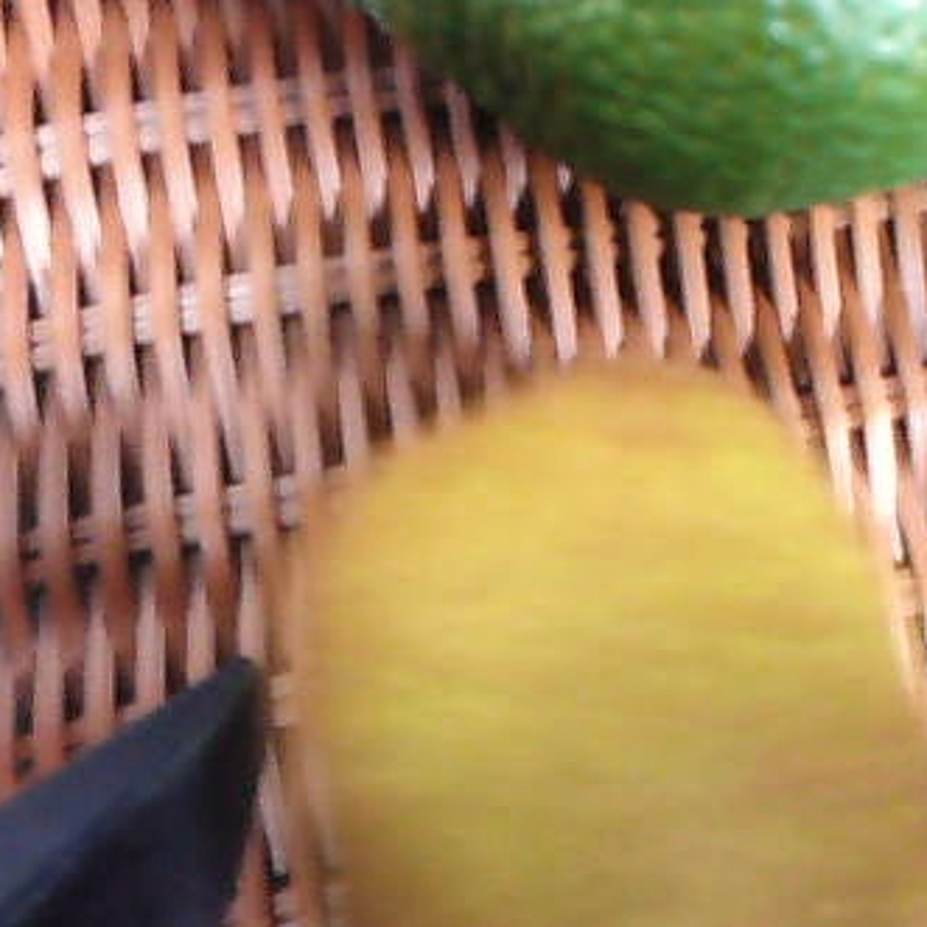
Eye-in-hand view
What distance along the pointing axis separates the jaws from the basket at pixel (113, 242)?
Answer:
Around 1.4 in.
How far sideways must you move the gripper to be aligned with the basket?
Answer:
Left by 2.4 in.
